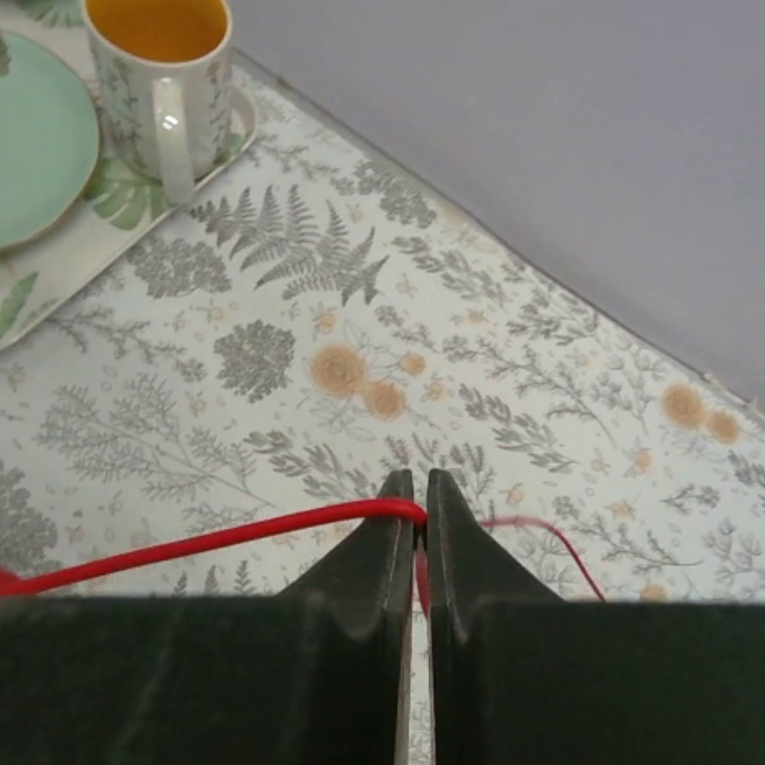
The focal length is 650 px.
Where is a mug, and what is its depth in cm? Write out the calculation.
Position in the image: (167, 81)
Opposite edges: (103, 102), (229, 102)
Apparent size = 229 - 103 = 126 px
True size ≈ 8.2 cm
Distance = focal length · true size / apparent size = 650 · 8.2 / 126 = 42.3 cm
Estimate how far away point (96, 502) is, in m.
0.41
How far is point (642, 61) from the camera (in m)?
0.40
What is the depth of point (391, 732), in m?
0.06
